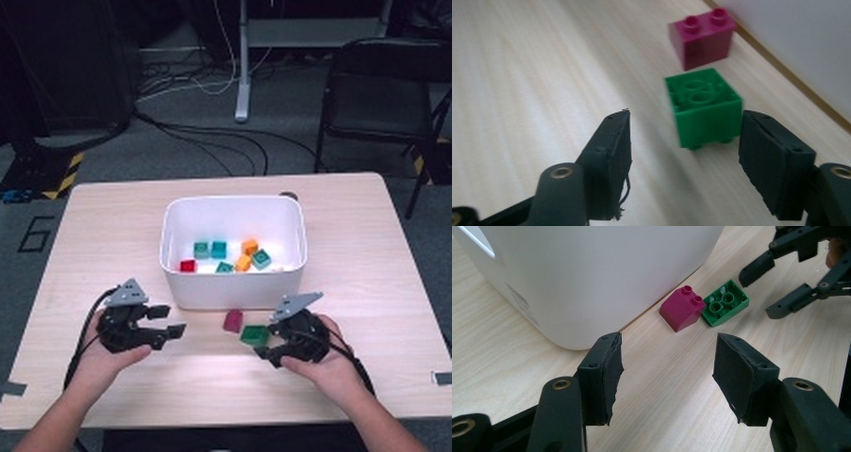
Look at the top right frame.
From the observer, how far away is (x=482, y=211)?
137 mm

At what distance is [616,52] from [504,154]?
0.312ft

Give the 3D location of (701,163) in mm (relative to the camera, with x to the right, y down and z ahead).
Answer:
(27, 27, 132)

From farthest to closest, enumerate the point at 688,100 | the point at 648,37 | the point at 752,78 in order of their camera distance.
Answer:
the point at 648,37, the point at 752,78, the point at 688,100

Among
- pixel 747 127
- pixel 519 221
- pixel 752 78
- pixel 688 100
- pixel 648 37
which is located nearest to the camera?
pixel 519 221

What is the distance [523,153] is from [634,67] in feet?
0.28

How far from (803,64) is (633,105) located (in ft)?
0.33

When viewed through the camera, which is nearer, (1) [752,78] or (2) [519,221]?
(2) [519,221]

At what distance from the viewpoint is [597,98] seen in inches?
6.22

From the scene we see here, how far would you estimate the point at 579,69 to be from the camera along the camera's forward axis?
0.556ft

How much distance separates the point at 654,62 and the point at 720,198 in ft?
0.31

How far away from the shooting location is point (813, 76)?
0.404ft

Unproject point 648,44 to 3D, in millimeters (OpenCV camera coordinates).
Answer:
(-2, -49, 171)

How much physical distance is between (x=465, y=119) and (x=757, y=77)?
19.0cm

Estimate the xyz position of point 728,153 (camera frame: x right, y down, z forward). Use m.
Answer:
(0.043, 0.022, 0.132)

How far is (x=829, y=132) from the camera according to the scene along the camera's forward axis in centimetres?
12.9

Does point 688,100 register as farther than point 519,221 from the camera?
Yes

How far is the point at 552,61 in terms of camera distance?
176 mm

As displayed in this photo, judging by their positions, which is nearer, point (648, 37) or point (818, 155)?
point (818, 155)

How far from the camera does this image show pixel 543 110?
159mm

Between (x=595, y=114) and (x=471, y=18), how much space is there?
0.483 feet

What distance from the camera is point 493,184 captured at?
0.14m

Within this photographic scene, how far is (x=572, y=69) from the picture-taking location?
170 mm
